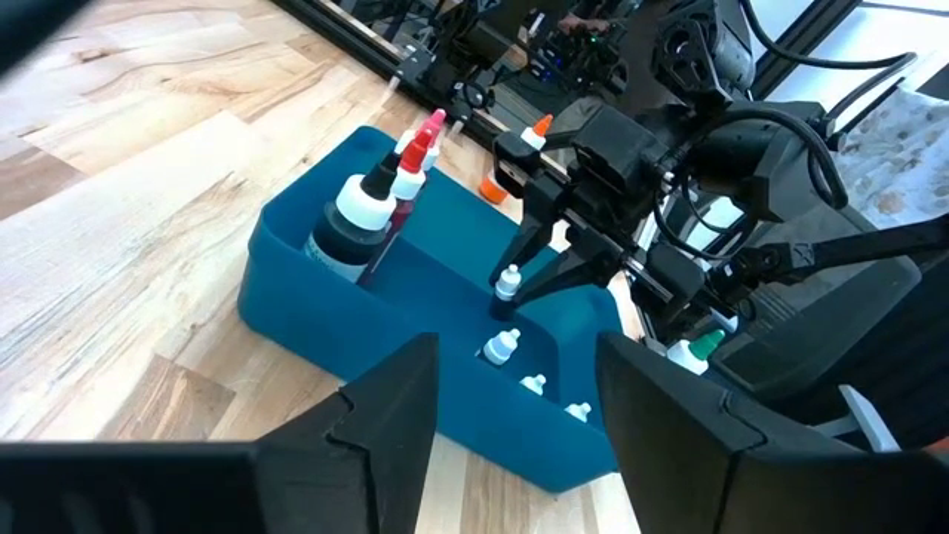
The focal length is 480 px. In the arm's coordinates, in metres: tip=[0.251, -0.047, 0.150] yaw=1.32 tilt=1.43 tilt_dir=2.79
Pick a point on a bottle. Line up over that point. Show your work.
Bottle: at (347, 238)
Going straight down, the gripper lands: below the image
Offset right in the image ≈ -0.042 m
Offset up in the image ≈ 0.130 m
Image right, in the arm's axes = (cos(yaw), sin(yaw)) = (cos(1.32), sin(1.32)) = (0.248, 0.969)
Image up, in the arm's axes = (-sin(yaw), cos(yaw)) = (-0.969, 0.248)
Move = offset right * image right + offset up * image up = -0.042 * (0.248, 0.969) + 0.130 * (-0.969, 0.248) = (-0.136, -0.008) m
New position = tip + move = (0.251, -0.047) + (-0.136, -0.008) = (0.115, -0.055) m
Length of the move = sqrt((-0.136)^2 + (-0.008)^2) = 0.136 m
Lined up before the move (within 0.02 m)? 0.136 >= 0.02, so no
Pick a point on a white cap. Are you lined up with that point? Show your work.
White cap: at (366, 212)
Going straight down, the gripper lands: below the image
Offset right in the image ≈ -0.040 m
Offset up in the image ≈ 0.133 m
Image right, in the arm's axes = (cos(yaw), sin(yaw)) = (cos(1.32), sin(1.32)) = (0.248, 0.969)
Image up, in the arm's axes = (-sin(yaw), cos(yaw)) = (-0.969, 0.248)
Move = offset right * image right + offset up * image up = -0.040 * (0.248, 0.969) + 0.133 * (-0.969, 0.248) = (-0.139, -0.006) m
New position = tip + move = (0.251, -0.047) + (-0.139, -0.006) = (0.112, -0.053) m
Length of the move = sqrt((-0.139)^2 + (-0.006)^2) = 0.139 m
Lined up (within 0.02 m)? 0.139 >= 0.02, so no
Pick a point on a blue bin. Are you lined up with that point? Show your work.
Blue bin: at (341, 324)
Going straight down, the gripper lands: below the image
Offset right in the image ≈ -0.021 m
Offset up in the image ≈ 0.115 m
Image right, in the arm's axes = (cos(yaw), sin(yaw)) = (cos(1.32), sin(1.32)) = (0.248, 0.969)
Image up, in the arm's axes = (-sin(yaw), cos(yaw)) = (-0.969, 0.248)
Move = offset right * image right + offset up * image up = -0.021 * (0.248, 0.969) + 0.115 * (-0.969, 0.248) = (-0.117, 0.008) m
New position = tip + move = (0.251, -0.047) + (-0.117, 0.008) = (0.134, -0.039) m
Length of the move = sqrt((-0.117)^2 + 0.008^2) = 0.117 m
Lined up (within 0.02 m)? 0.117 >= 0.02, so no
